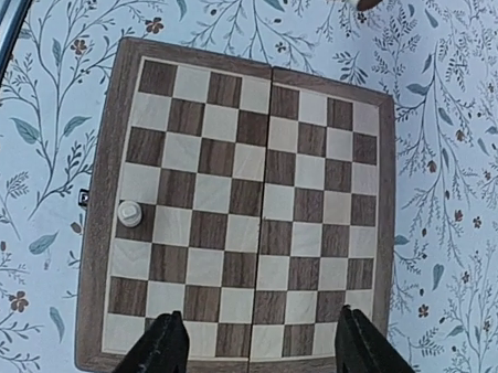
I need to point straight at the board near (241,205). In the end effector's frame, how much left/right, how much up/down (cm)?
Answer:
left 1.1; down 9.7
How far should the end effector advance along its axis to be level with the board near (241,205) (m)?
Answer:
0.194
